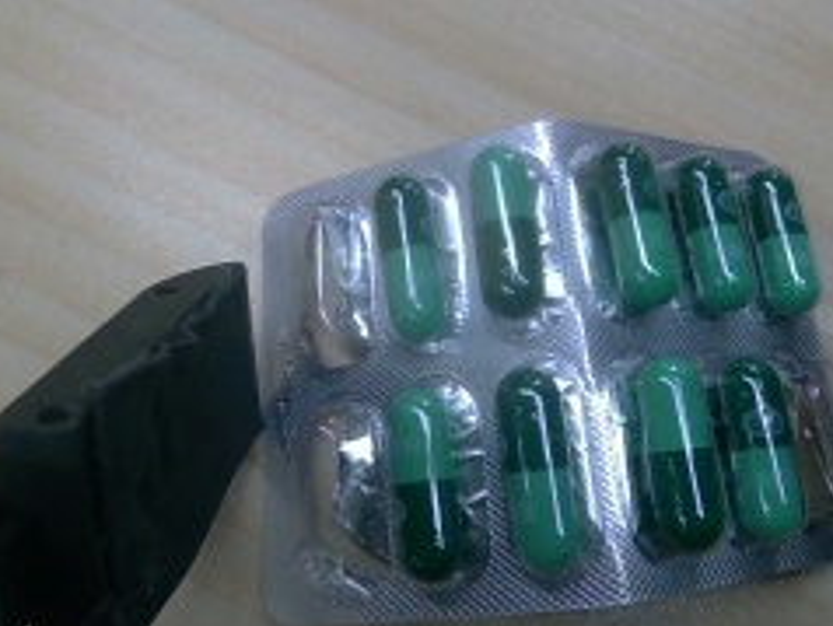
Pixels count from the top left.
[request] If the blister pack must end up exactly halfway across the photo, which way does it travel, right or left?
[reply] Left.
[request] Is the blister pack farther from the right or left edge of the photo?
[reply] Left.
